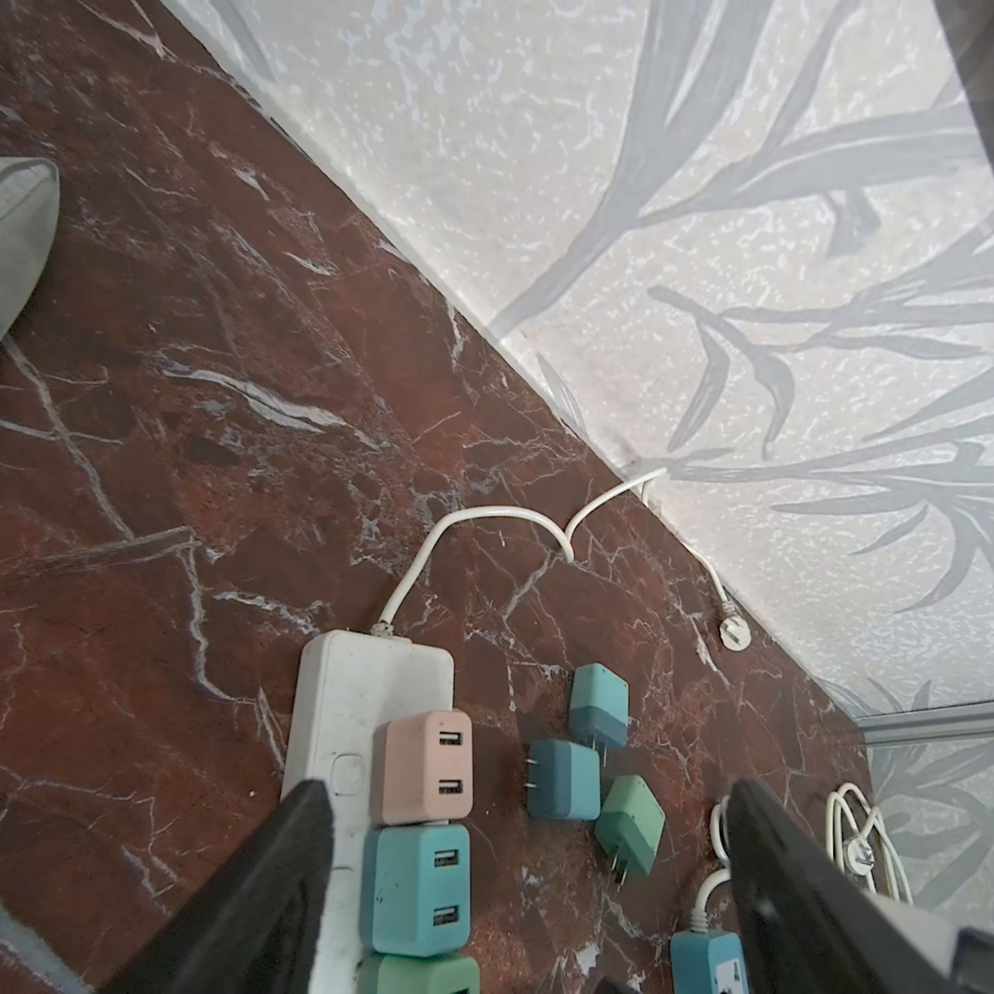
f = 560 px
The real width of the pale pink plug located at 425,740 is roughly 0.04 metres.
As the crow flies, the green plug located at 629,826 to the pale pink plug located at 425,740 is 0.21 metres.
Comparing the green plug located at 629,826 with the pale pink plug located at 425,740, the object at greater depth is the green plug.
